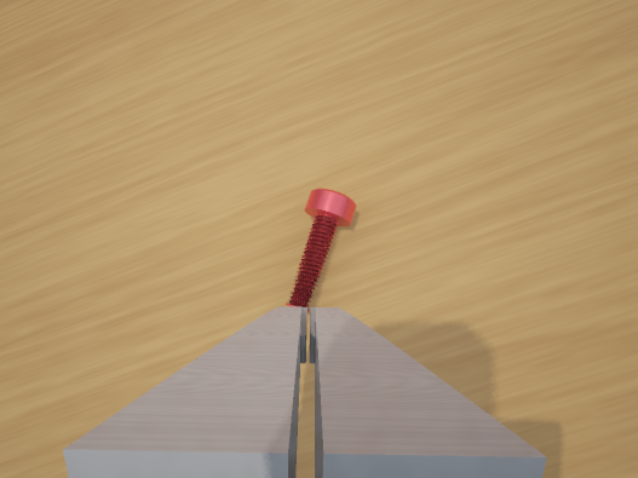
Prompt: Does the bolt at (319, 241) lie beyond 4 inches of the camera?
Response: Yep

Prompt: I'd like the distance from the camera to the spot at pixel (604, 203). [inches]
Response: 5.5 inches

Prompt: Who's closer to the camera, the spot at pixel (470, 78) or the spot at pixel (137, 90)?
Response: The spot at pixel (470, 78)

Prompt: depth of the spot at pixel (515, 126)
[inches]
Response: 6.0 inches

